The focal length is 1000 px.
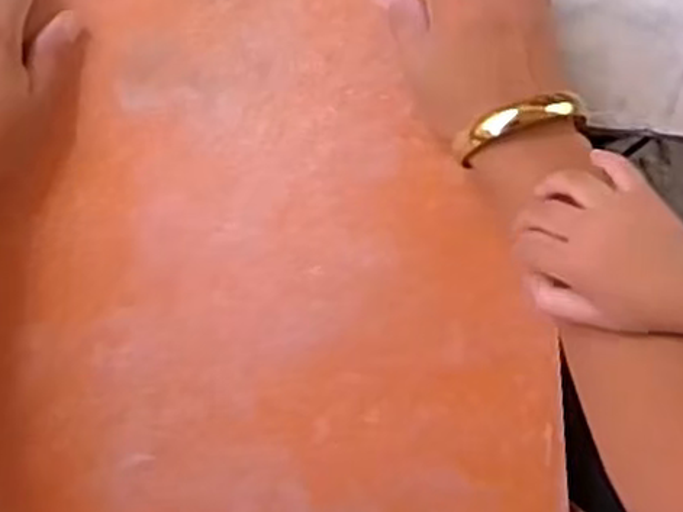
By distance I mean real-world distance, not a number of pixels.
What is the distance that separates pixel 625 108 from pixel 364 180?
157 millimetres

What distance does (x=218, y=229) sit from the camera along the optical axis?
501 millimetres

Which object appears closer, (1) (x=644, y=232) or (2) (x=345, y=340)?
(1) (x=644, y=232)

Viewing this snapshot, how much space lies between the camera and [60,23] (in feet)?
1.66

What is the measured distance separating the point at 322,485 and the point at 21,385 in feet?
0.50

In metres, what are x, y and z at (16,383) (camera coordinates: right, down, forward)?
(-0.156, 0.061, 0.471)

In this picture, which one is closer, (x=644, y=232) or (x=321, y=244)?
(x=644, y=232)

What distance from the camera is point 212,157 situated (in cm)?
50.7

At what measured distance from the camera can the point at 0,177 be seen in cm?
47.8

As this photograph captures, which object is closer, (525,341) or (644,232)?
(644,232)

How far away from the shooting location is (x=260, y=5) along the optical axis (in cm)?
52.4

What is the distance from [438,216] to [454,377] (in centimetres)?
8.1

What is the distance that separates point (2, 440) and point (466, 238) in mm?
247

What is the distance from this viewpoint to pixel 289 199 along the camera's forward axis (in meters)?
0.51

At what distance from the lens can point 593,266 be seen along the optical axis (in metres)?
0.41

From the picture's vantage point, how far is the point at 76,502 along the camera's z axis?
0.46 meters

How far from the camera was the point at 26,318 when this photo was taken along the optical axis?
0.48 m

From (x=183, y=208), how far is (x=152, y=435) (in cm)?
11.4

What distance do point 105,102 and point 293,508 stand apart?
0.23 m

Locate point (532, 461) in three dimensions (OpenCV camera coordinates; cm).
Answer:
(9.4, 10.2, 50.3)

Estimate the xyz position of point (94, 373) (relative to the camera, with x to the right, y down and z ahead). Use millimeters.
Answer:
(-121, 57, 481)
